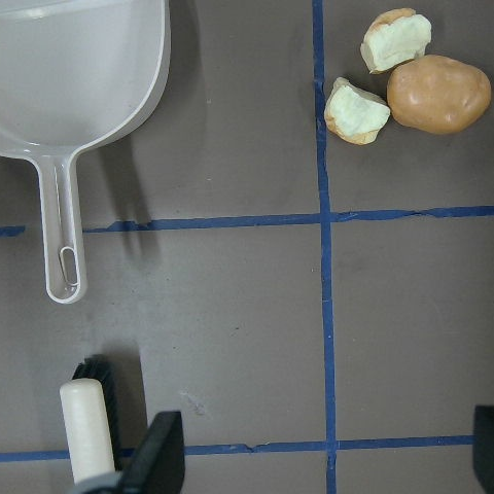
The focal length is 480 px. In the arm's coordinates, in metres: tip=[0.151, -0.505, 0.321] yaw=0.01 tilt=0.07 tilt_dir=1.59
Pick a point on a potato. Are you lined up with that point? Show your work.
Potato: at (438, 95)
Where the gripper would land: (302, 292)
Error right in the picture ≈ 0.124 m
Error up in the picture ≈ 0.182 m
Picture right, in the arm's axes = (cos(yaw), sin(yaw)) = (cos(0.01), sin(0.01)) = (1.000, 0.010)
Picture up, in the arm's axes = (-sin(yaw), cos(yaw)) = (-0.010, 1.000)
Move = error right × picture right + error up × picture up = 0.124 × (1.000, 0.010) + 0.182 × (-0.010, 1.000) = (0.122, 0.183) m
Goal = tip + move = (0.151, -0.505) + (0.122, 0.183) = (0.273, -0.322) m
Length of the move = √(0.122² + 0.183²) = 0.220 m
Lined up (within 0.02 m)? 0.220 ≥ 0.02, so no
